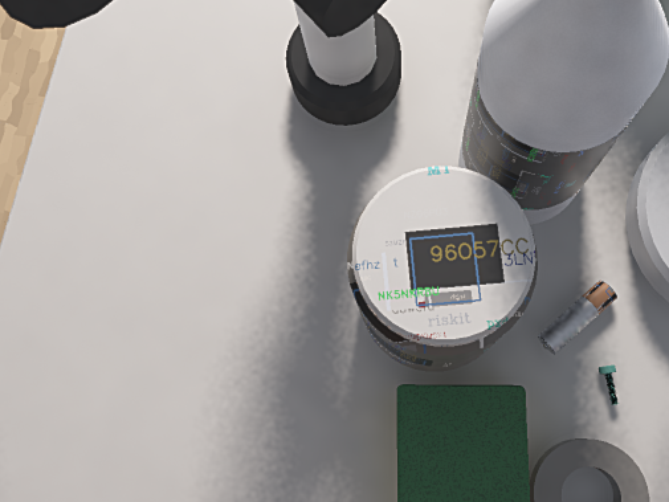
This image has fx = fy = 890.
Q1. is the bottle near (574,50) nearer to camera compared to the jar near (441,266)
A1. yep

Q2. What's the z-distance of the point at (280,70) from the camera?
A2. 0.578 meters

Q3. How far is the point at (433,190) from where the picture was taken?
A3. 0.398 meters

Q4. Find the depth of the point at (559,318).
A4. 0.523 meters

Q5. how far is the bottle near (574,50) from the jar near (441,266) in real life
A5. 0.110 meters

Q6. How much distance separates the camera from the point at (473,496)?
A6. 0.489 meters

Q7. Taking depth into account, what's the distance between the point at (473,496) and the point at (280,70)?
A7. 0.288 meters

